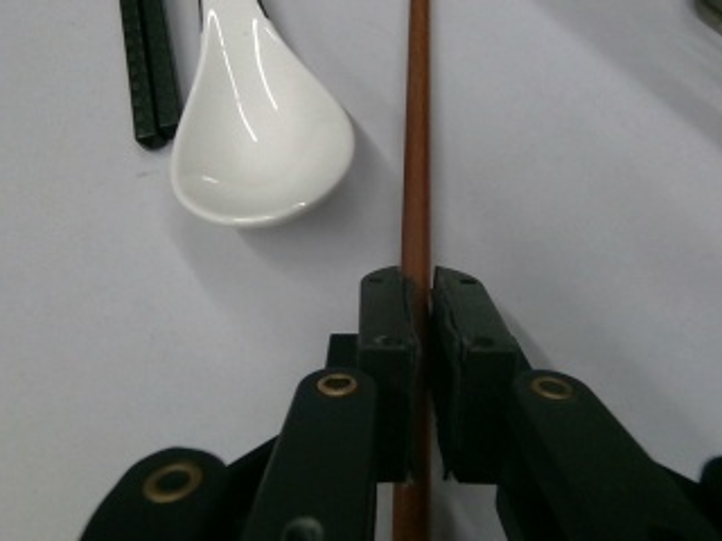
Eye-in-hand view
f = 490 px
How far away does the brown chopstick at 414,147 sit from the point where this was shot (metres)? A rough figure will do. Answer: 0.13 m.
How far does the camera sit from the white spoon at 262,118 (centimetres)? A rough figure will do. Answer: 12 cm.
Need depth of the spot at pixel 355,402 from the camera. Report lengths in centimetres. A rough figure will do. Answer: 6 cm.
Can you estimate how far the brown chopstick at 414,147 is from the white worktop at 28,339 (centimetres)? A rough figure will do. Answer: 10 cm.
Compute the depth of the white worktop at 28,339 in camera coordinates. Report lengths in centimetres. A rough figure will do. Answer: 11 cm.
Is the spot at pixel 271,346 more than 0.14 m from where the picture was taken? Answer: No.
